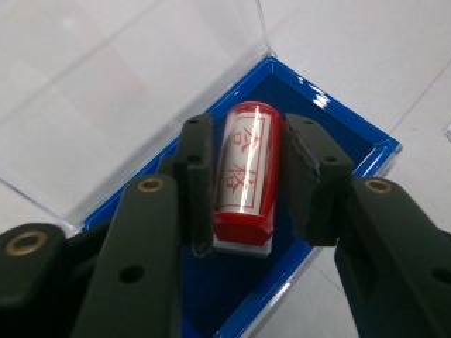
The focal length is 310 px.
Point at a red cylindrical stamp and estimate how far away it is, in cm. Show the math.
Pixel: (250, 151)
Opposite edges: (241, 242), (255, 102)
Span in pixels = sqrt((255 - 241)^2 + (242 - 102)^2) = 141 px
Physical span: about 5.0 cm
Distance = focal length * physical span / span in pixels = 310 * 5.0 / 141 = 11.0 cm
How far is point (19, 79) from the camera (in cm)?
19.0
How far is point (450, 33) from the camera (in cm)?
18.8
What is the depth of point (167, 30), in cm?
20.1
